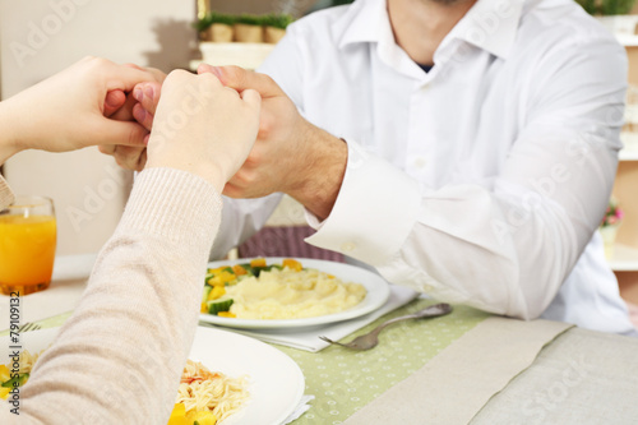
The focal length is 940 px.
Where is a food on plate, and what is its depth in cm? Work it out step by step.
Location: (276, 291)
Opposite edges: (204, 290), (365, 294)
Apparent size = sqrt((365 - 204)^2 + (294 - 290)^2) = 161 px
True size: about 20.7 cm
Depth = focal length * true size / apparent size = 940 * 20.7 / 161 = 120.9 cm
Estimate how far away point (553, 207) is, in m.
1.32
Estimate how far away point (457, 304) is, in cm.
127.0
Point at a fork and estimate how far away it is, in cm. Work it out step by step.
Location: (375, 332)
Opposite edges: (326, 341), (449, 305)
Apparent size = sqrt((449 - 326)^2 + (341 - 305)^2) = 128 px
True size: about 15.0 cm
Depth = focal length * true size / apparent size = 940 * 15.0 / 128 = 110.2 cm
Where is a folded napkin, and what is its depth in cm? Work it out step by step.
Location: (332, 328)
Opposite edges: (199, 323), (416, 295)
Apparent size = sqrt((416 - 199)^2 + (323 - 295)^2) = 219 px
True size: about 26.2 cm
Depth = focal length * true size / apparent size = 940 * 26.2 / 219 = 112.5 cm
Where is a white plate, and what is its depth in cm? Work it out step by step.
Location: (327, 267)
Opposite edges: (199, 315), (388, 287)
Apparent size = sqrt((388 - 199)^2 + (315 - 287)^2) = 191 px
True size: about 25.9 cm
Depth = focal length * true size / apparent size = 940 * 25.9 / 191 = 127.5 cm
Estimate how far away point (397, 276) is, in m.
1.22
